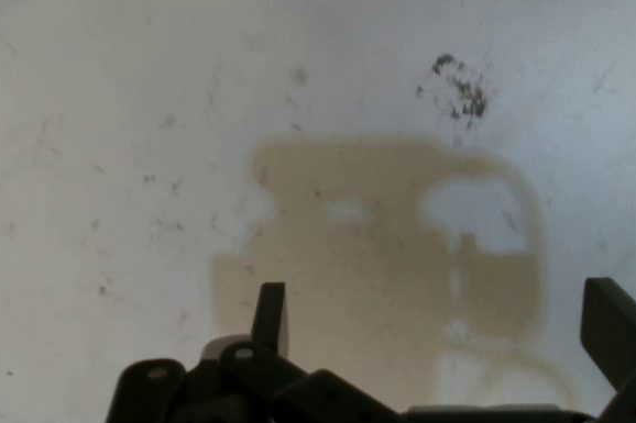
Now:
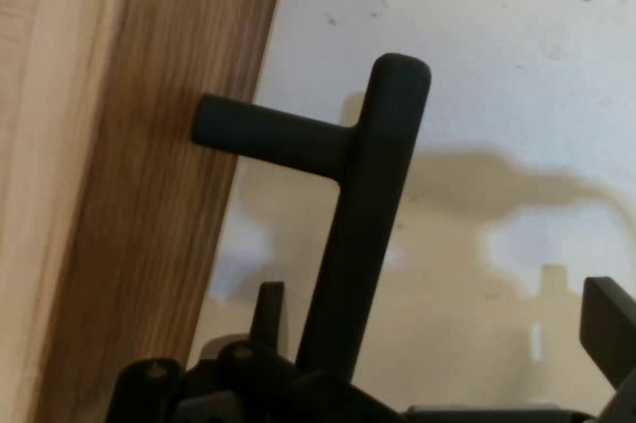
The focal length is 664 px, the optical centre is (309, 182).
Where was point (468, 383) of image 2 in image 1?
out of view
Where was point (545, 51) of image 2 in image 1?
out of view
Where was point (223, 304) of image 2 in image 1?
out of view
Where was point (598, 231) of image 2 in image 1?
out of view
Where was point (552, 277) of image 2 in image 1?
out of view
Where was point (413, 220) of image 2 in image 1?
out of view
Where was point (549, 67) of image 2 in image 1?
out of view
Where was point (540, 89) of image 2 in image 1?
out of view
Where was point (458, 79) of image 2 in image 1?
out of view
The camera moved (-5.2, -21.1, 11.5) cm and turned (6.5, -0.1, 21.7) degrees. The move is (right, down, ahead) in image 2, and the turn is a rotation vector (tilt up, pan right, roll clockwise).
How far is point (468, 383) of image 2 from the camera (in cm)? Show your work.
In image 1: out of view, so can't triangulate
Estimated depth ≈ 22.7 cm
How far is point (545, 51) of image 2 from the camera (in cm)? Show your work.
In image 1: out of view, so can't triangulate
Estimated depth ≈ 21.8 cm
